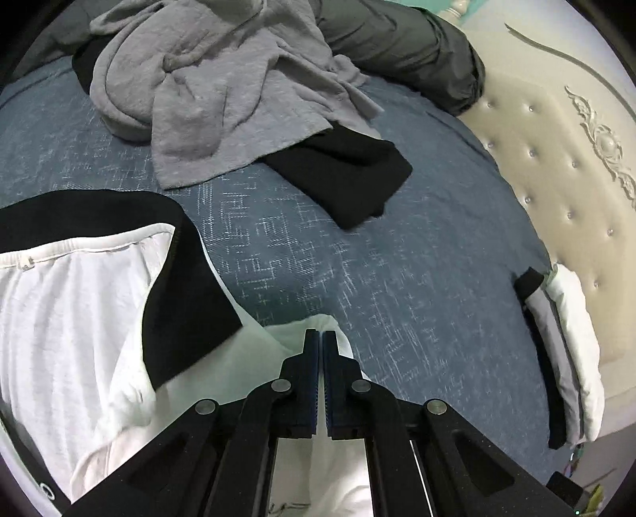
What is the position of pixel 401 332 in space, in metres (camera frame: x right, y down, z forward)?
(0.068, 0.050, 0.188)

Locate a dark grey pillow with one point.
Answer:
[406, 48]

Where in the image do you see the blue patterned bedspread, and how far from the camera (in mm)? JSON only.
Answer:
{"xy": [398, 278], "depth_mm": 212}

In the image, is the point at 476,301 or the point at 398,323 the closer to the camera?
the point at 398,323

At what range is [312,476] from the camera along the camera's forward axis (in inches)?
3.95

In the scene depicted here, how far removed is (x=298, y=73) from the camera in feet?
0.74

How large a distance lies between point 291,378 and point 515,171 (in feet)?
2.40

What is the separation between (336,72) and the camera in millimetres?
312

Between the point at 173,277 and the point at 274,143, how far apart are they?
135 millimetres

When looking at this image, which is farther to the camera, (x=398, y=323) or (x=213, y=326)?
(x=398, y=323)

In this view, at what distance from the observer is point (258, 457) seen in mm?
46

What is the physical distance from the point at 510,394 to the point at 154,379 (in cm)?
37.8

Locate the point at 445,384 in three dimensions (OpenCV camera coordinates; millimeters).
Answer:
(116, 104, 186)

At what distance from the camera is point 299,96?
0.23 m

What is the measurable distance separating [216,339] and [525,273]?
0.43 meters

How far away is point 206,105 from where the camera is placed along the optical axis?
5.89 inches

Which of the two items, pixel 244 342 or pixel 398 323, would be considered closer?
pixel 244 342

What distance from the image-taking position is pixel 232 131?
0.566 feet

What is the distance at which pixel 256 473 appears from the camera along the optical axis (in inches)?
1.62

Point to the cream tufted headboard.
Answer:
[557,159]
